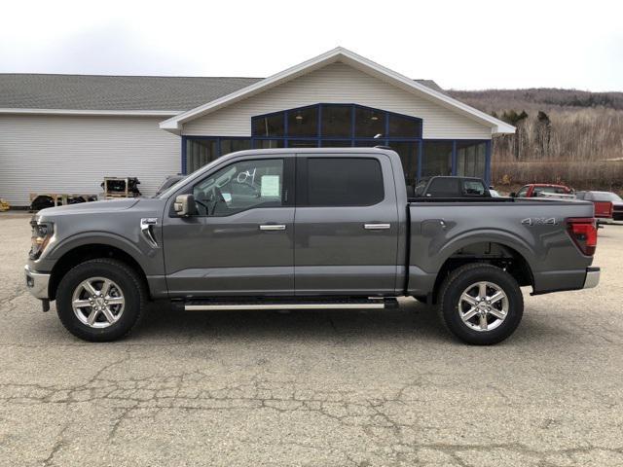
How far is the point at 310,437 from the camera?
315cm

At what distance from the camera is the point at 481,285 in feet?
16.1

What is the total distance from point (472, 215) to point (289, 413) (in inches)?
103

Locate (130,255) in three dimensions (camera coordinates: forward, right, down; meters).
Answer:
(4.84, -1.74, 0.21)

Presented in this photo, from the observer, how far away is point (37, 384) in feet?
12.8

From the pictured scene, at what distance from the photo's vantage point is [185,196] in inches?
182

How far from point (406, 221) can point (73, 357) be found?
10.9 ft

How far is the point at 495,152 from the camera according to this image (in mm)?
72250

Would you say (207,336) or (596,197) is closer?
(207,336)

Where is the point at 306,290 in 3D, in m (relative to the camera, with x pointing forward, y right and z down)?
(4.88, -0.05, 0.55)

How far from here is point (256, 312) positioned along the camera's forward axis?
19.9ft

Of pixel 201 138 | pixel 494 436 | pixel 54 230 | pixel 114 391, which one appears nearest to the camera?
pixel 494 436

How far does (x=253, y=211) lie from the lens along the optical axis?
483 centimetres

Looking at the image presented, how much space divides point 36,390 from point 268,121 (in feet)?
52.0

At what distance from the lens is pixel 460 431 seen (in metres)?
3.23

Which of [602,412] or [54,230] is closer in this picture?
[602,412]

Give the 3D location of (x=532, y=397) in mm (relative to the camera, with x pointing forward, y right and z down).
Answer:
(3754, 1656, 1226)

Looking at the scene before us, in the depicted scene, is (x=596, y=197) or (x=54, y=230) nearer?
(x=54, y=230)

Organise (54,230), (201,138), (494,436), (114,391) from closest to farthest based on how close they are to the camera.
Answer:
(494,436) → (114,391) → (54,230) → (201,138)

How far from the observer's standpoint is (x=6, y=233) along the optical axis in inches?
553

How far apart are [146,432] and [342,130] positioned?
1663 cm

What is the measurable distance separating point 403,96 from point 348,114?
83.9 inches

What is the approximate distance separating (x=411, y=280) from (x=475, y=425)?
177 centimetres
